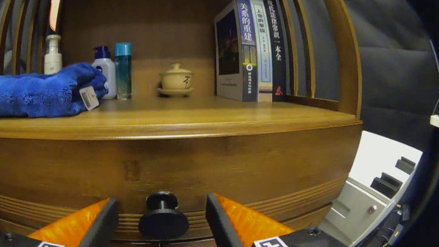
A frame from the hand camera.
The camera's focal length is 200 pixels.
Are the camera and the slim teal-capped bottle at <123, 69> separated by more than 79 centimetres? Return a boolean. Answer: False
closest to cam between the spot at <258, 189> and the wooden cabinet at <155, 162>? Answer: The wooden cabinet at <155, 162>.
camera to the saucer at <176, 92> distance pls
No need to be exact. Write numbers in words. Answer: Forty-five centimetres.
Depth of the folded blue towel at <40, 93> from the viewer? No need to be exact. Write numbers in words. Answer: Fifteen centimetres.
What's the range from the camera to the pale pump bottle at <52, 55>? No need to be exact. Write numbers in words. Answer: Thirty-one centimetres.
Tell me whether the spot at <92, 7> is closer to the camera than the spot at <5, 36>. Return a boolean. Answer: False
